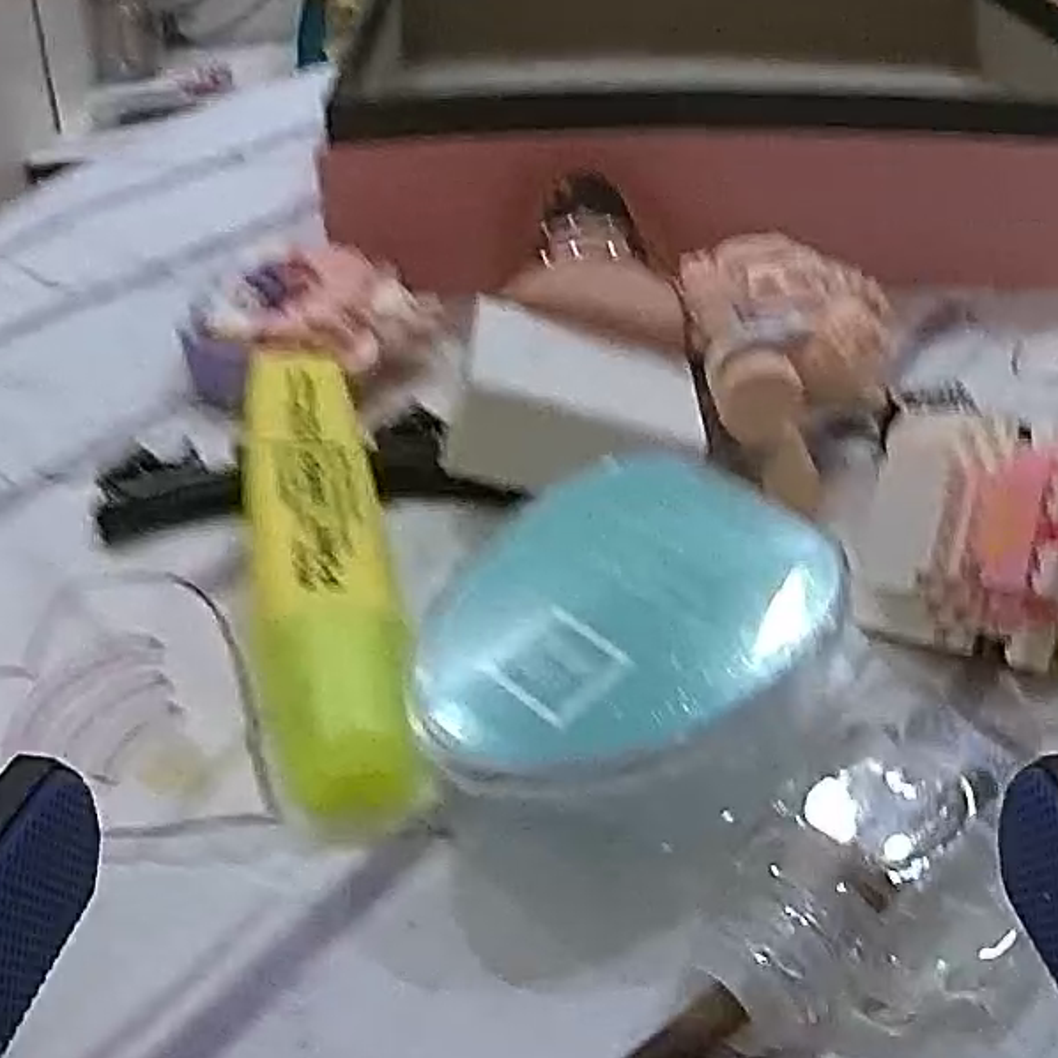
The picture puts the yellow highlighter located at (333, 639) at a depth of 17.2 cm.
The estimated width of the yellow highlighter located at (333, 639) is 2.4 cm.
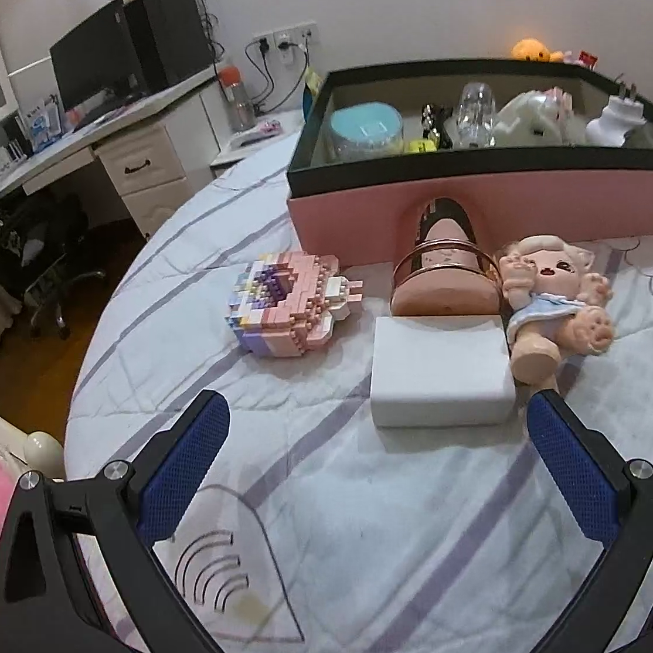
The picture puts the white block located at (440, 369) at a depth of 11.3 cm.
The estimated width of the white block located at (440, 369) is 4.6 cm.
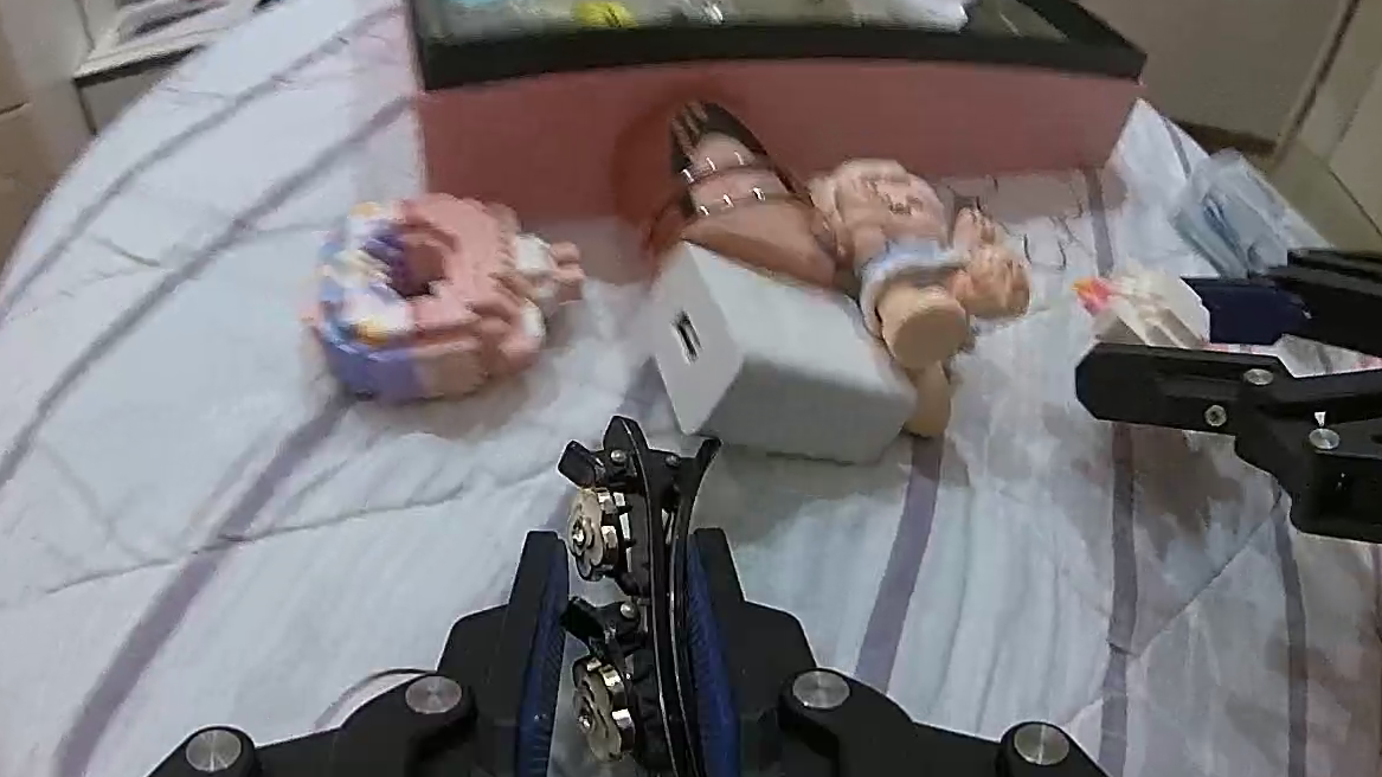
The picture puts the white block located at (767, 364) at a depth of 13.2 cm.
